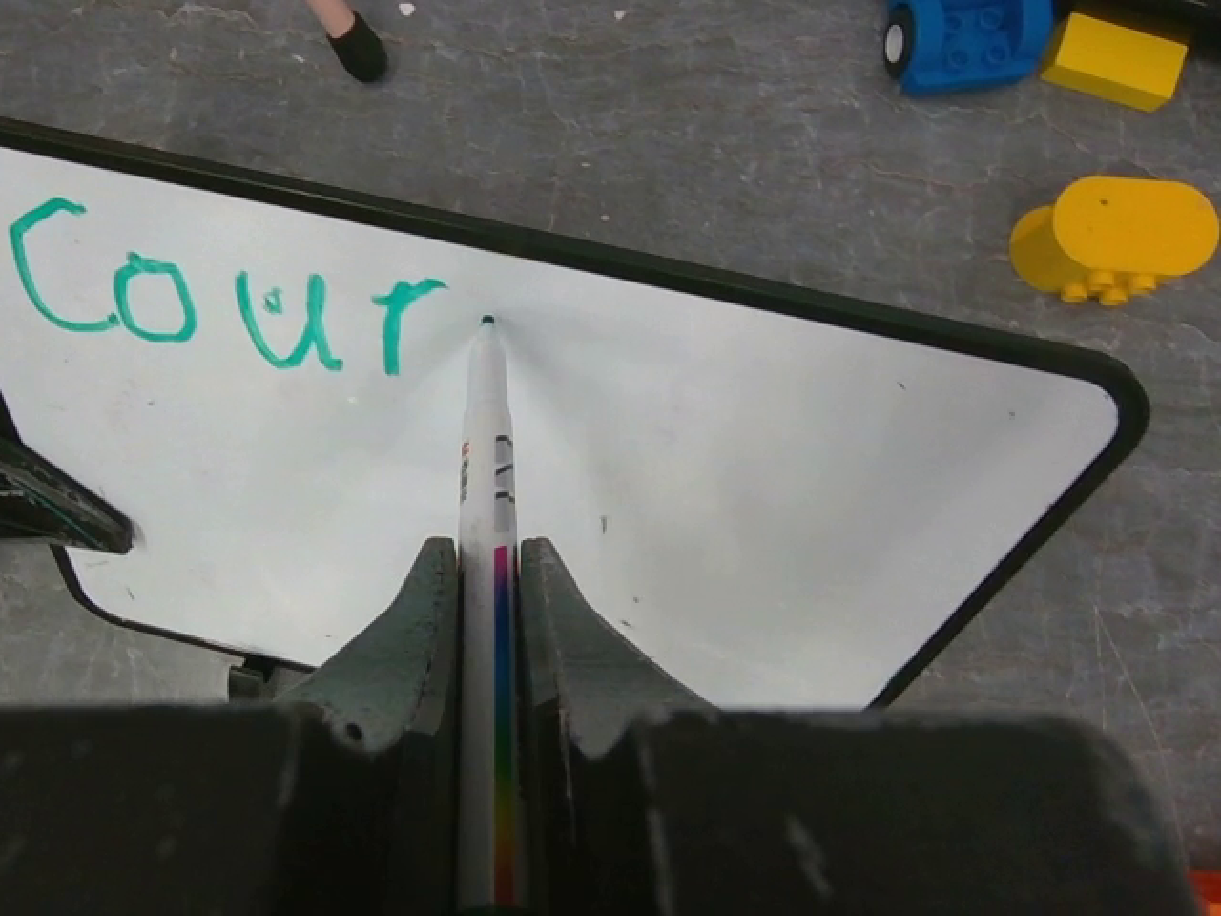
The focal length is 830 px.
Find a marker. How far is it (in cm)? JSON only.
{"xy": [487, 529], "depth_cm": 13.7}
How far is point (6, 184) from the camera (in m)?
0.194
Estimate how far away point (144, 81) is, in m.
0.382
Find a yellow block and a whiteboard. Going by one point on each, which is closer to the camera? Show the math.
Yellow block: pixel (1111, 62), depth ≈ 34.9 cm
Whiteboard: pixel (802, 453), depth ≈ 20.1 cm
Depths: 20.1 < 34.9
Closer: whiteboard
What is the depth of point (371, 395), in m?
0.220
